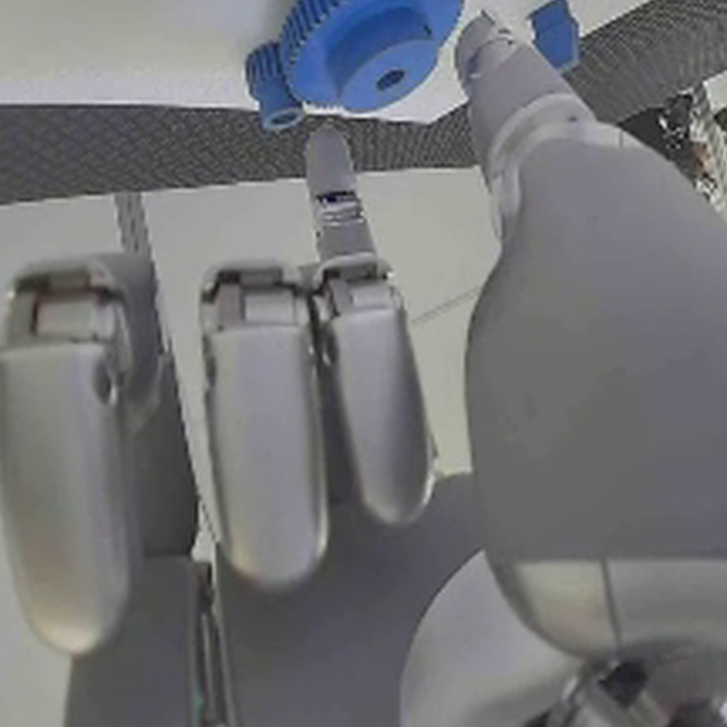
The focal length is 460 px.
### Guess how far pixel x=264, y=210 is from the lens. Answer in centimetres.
about 102.8 cm

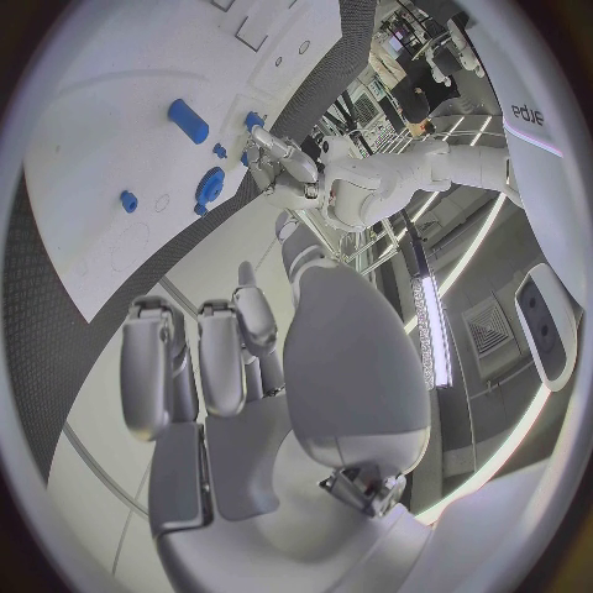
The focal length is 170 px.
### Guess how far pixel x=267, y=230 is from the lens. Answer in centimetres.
about 141.7 cm

